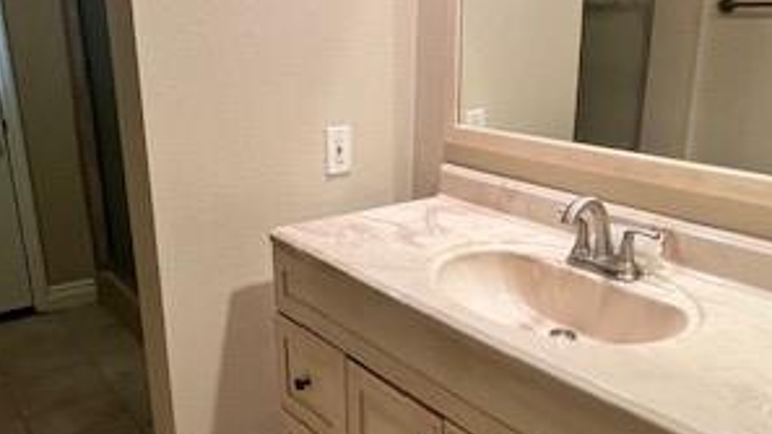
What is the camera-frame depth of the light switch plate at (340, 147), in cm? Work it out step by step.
Edges: (338, 123), (338, 176)
Physical size parallel to the image plane ≈ 13.8 cm
Size in the image = 176 - 123 = 53 px
Focal length ≈ 680 px
Distance from the camera = focal length * physical size / size in the image = 680 * 13.8 / 53 = 177.1 cm
